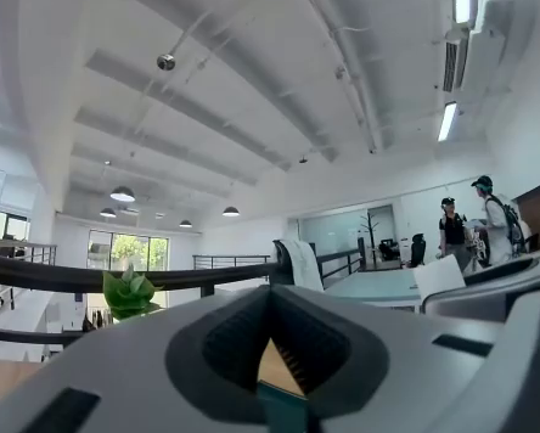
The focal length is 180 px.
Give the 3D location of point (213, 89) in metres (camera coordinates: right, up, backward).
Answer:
(-0.978, 2.171, -2.623)

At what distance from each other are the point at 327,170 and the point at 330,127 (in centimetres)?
162.8

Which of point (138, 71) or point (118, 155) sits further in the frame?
point (118, 155)

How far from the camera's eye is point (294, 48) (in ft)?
6.123

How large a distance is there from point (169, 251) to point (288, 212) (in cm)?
420.5

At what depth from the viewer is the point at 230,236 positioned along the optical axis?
6339 mm

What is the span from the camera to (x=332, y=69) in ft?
6.900

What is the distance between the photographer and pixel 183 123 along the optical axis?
11.072ft

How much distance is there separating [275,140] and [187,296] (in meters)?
5.528

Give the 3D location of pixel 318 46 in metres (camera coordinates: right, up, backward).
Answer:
(0.668, 2.252, -1.813)

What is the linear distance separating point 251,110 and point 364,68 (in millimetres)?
2163

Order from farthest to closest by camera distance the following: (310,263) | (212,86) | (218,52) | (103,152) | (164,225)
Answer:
(164,225) → (103,152) → (212,86) → (218,52) → (310,263)

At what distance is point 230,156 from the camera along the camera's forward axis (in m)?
4.926

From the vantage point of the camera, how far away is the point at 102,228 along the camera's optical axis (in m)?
4.879

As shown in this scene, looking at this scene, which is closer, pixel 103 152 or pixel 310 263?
pixel 310 263

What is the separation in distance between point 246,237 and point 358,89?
516.6cm

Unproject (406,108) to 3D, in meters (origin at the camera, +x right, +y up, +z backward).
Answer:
(2.728, 2.039, -2.750)

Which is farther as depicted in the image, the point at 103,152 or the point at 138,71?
the point at 103,152

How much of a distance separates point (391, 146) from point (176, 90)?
5157 mm

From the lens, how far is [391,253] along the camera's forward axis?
4.546m

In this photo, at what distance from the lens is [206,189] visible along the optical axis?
19.590 ft

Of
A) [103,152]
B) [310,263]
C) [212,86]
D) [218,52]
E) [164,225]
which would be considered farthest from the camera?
[164,225]

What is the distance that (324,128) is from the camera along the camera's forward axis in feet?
12.230
